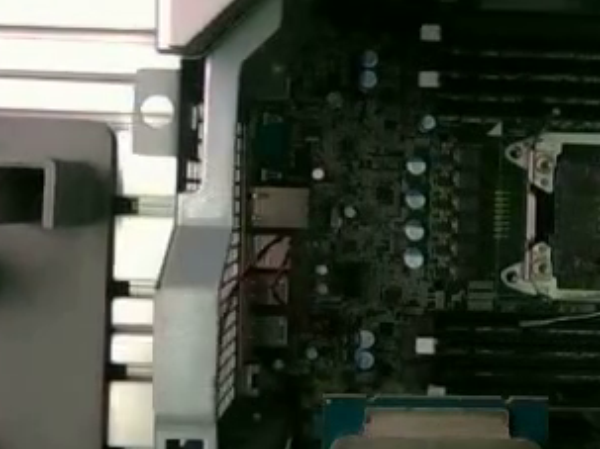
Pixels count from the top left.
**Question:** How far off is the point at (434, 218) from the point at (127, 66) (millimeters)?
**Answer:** 161 mm

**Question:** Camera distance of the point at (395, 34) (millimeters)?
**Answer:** 348 mm

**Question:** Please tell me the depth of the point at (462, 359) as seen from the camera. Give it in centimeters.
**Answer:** 34.9 cm

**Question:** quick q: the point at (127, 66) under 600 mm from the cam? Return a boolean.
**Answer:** True

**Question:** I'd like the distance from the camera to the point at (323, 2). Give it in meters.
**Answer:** 0.341 m

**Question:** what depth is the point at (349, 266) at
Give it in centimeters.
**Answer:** 35.4 cm

